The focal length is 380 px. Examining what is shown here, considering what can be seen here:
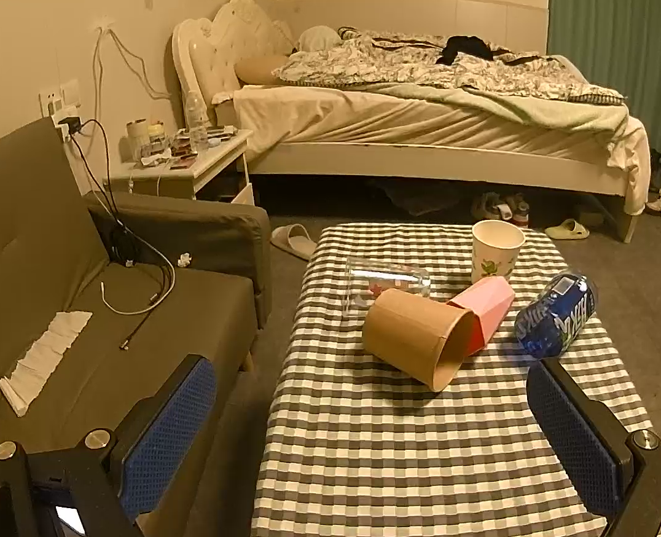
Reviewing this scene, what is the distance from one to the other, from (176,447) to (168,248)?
36.39 inches

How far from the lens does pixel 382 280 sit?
0.433 metres

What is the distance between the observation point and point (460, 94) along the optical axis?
4.311ft

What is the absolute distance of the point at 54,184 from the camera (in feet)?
2.505

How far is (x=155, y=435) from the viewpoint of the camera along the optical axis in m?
0.078

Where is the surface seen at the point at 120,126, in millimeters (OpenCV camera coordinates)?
(-768, -492, 1134)

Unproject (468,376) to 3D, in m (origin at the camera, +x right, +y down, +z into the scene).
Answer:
(0.142, 0.116, 0.366)

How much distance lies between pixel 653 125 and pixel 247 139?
3382 mm

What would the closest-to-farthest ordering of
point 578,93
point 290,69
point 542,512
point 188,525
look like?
point 542,512
point 188,525
point 578,93
point 290,69

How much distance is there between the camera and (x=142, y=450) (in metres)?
0.072

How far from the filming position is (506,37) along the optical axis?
225.0cm

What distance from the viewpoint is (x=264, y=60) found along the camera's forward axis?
1642 millimetres

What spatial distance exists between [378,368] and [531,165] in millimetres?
1346

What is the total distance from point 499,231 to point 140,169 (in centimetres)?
110.2

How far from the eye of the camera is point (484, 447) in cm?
29.6

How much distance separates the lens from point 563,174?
1.341m

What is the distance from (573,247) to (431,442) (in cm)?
152.8

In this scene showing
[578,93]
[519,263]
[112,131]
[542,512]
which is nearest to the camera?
[542,512]

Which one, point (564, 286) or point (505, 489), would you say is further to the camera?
point (564, 286)

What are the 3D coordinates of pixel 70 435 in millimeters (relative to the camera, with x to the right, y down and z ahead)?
(-472, 300, 508)

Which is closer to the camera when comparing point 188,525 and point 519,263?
point 519,263

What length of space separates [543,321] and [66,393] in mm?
805

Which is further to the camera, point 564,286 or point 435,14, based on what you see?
point 435,14
